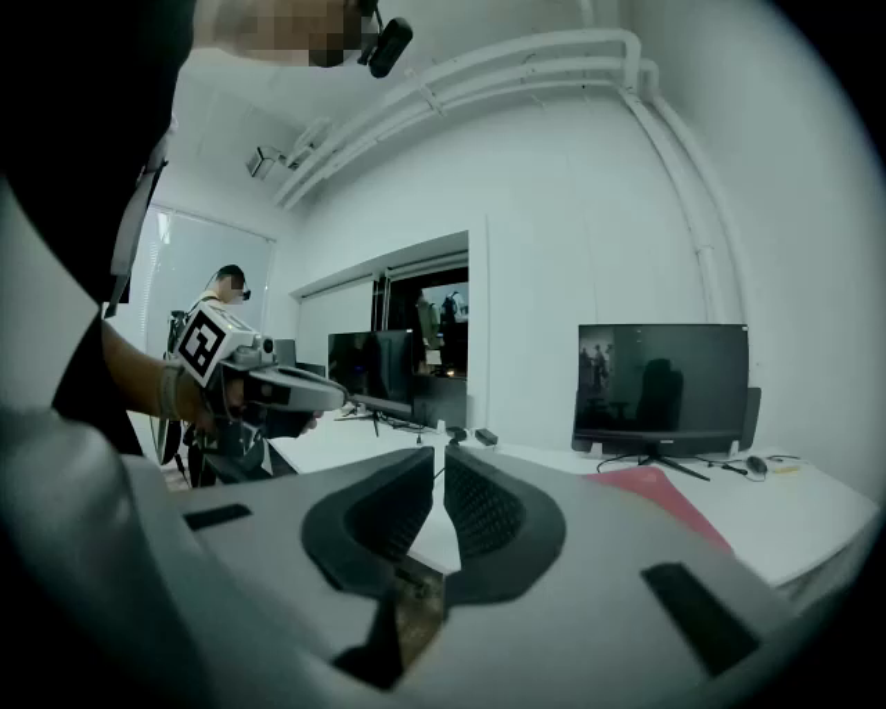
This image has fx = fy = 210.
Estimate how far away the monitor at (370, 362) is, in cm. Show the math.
True size ≈ 35.8 cm
Edge pixels: (370, 333), (370, 407)
Size in the image = 407 - 333 = 74 px
Depth = focal length · true size / size in the image = 210 · 35.8 / 74 = 101.6 cm
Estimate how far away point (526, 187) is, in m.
0.884
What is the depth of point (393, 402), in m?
0.880
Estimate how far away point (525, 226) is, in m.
0.888
